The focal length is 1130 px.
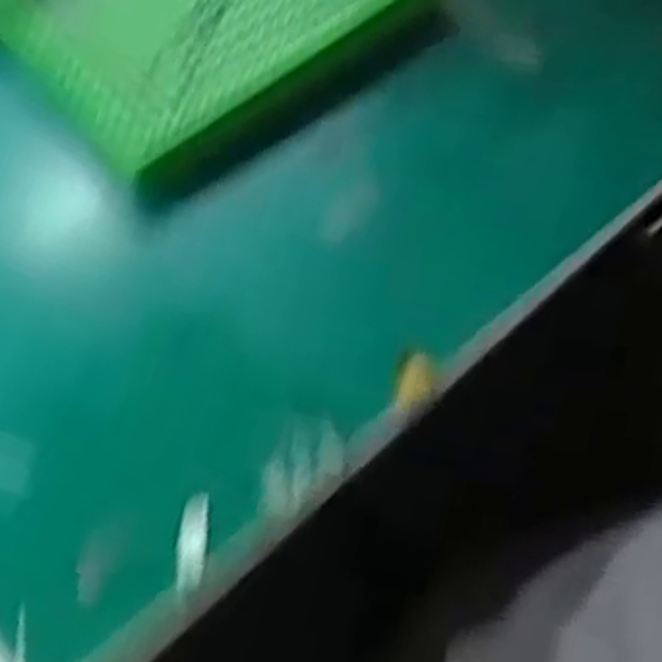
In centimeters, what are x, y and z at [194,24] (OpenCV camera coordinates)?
(-4.7, -10.6, 38.1)

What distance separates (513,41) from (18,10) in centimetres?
17.7

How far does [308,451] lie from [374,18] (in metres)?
0.152

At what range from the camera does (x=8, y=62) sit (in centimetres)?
37.6

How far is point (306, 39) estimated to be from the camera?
1.261ft

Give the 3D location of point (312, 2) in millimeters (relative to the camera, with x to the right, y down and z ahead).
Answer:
(-6, -115, 393)

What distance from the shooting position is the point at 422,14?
0.403 metres

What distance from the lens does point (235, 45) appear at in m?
0.383

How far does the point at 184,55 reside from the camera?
38.0 cm

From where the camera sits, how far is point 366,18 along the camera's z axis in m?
0.387

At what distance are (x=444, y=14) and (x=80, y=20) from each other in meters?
0.131

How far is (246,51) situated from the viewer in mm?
384

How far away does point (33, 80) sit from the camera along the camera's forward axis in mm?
377

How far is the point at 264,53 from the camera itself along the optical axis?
0.384 m

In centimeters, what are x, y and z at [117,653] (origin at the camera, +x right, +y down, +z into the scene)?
(-6.0, 9.0, 31.6)

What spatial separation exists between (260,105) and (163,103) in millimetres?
33
